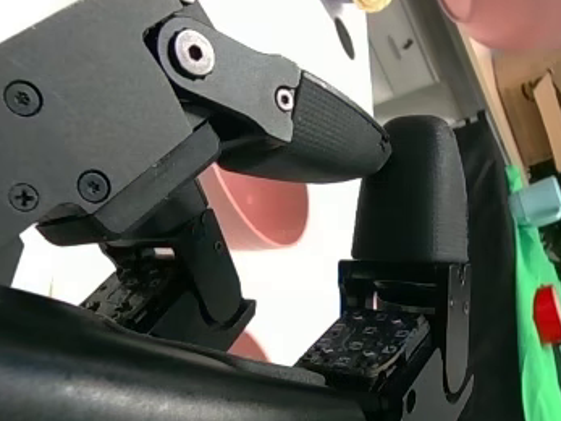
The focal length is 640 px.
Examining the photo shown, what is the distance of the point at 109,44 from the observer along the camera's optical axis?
8.4 centimetres

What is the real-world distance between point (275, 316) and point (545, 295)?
0.827 m

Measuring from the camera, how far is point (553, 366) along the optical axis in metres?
1.106

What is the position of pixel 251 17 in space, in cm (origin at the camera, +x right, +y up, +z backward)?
(-2.5, 17.9, -62.1)

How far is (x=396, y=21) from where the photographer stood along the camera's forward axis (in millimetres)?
1918

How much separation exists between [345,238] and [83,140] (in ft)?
1.909

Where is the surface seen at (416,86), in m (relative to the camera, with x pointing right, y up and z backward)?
(0.437, 0.397, -2.046)

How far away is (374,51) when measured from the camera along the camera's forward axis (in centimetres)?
197.7

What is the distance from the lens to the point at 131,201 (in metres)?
0.087

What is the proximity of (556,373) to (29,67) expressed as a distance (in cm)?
121.4

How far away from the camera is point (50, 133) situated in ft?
0.260

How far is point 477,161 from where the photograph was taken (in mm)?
1167

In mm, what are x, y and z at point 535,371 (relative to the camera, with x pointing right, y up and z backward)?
(419, -265, -990)

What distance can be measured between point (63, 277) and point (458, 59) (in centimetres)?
186.5

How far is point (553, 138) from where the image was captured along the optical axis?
6.900 feet

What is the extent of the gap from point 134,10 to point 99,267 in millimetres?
260

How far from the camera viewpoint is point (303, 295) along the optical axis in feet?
1.718

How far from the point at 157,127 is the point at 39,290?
0.228m
